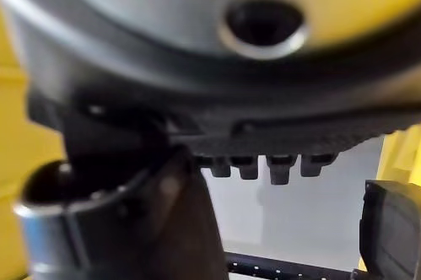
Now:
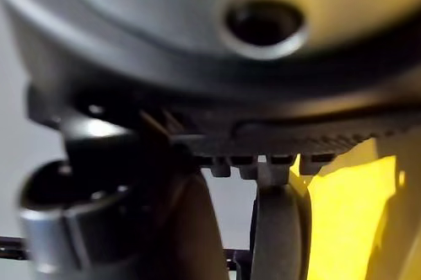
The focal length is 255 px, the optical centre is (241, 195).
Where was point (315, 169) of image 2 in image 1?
on the gripper
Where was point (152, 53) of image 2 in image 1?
moved
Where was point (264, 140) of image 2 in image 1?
on the gripper
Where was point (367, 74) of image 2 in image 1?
on the gripper
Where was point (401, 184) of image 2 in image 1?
out of view
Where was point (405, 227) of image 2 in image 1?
out of view
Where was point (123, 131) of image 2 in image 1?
moved
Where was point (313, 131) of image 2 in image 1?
on the gripper
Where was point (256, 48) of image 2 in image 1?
moved
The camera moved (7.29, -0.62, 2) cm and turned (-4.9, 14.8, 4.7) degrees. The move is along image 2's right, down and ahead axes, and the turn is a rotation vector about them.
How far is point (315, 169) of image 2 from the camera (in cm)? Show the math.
In image 1: it moves with the camera, so can't triangulate
Depth by eye ≈ 11.3 cm
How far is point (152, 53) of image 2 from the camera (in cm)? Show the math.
In image 1: it moved, so can't triangulate
Depth by eye ≈ 4.9 cm
